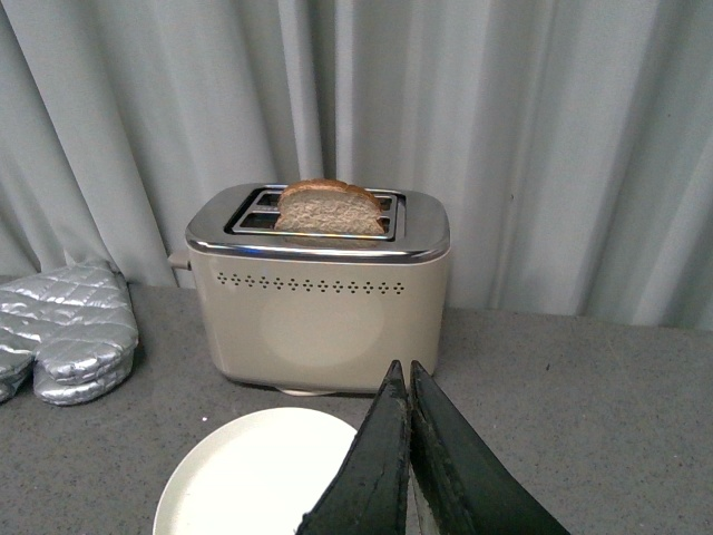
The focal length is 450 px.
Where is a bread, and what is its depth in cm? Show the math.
Pixel: (320, 205)
Opposite edges: (277, 204), (380, 208)
Apparent size = √((380 - 277)² + (208 - 204)²) = 103 px
Actual size ≈ 9.2 cm
Distance from the camera = focal length × actual size / apparent size = 450 × 9.2 / 103 = 40.2 cm
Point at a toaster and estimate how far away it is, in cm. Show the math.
Pixel: (308, 312)
Opposite edges: (196, 285), (443, 295)
Apparent size = √((443 - 196)² + (295 - 285)²) = 247 px
Actual size ≈ 23.4 cm
Distance from the camera = focal length × actual size / apparent size = 450 × 23.4 / 247 = 42.6 cm
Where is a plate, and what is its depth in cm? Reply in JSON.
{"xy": [261, 470], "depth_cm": 39.9}
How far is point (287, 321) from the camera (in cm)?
42.1
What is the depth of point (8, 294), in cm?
58.9
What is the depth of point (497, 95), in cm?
49.3
